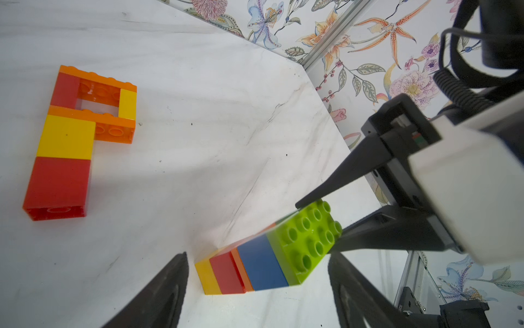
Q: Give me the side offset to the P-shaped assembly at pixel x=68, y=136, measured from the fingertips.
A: 0.166 meters left.
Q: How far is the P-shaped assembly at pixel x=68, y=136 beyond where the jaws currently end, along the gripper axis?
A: Approximately 0.088 meters.
